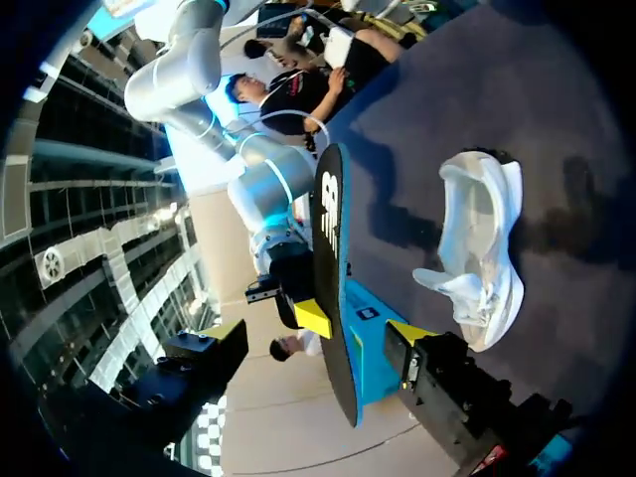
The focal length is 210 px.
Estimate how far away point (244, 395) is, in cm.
164.4
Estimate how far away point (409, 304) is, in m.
0.477
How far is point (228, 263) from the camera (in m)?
2.421
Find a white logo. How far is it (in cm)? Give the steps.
Location: (330, 183)
Endpoints: (329, 175), (329, 243)
Size in pixels = 243 - 175 = 68 px
True size: about 4.7 cm
Distance from the camera = focal length * true size / size in pixels = 210 * 4.7 / 68 = 14.5 cm
